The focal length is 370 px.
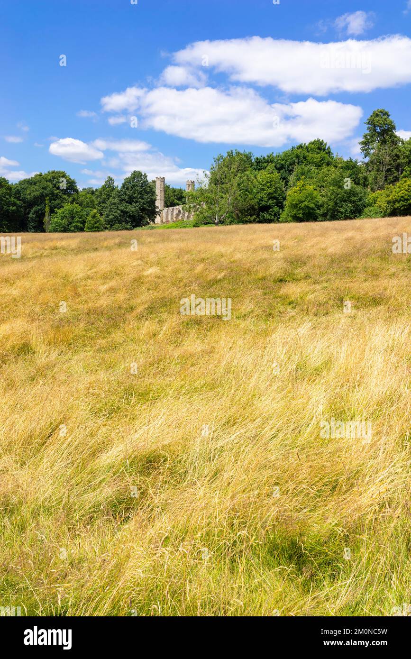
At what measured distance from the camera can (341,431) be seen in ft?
11.1

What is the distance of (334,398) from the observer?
12.9ft

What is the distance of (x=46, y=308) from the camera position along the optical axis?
29.9 feet

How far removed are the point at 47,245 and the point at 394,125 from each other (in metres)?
70.5

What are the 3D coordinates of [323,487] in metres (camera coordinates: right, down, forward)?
(0.84, 1.12, 2.63)

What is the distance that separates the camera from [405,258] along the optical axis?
447 inches

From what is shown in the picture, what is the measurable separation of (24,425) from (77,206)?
258 ft

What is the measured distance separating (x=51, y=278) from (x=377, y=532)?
37.9ft

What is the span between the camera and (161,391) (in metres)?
4.46

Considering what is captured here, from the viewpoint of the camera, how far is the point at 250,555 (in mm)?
2104

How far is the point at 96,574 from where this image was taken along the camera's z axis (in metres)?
1.97

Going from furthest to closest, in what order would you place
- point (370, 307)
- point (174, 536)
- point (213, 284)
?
point (213, 284), point (370, 307), point (174, 536)

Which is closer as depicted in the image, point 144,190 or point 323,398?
point 323,398

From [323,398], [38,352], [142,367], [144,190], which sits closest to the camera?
[323,398]

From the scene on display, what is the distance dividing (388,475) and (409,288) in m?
7.26

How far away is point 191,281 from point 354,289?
14.6ft

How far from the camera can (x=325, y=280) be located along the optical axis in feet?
33.6

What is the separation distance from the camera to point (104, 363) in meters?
5.68

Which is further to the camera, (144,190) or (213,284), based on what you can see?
(144,190)

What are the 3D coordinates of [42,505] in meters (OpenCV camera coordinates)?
(-1.14, 1.23, 2.59)

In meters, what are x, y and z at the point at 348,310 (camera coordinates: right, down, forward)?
(3.04, -0.41, 7.89)

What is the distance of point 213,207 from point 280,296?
5054 centimetres

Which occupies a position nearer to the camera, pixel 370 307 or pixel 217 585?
pixel 217 585
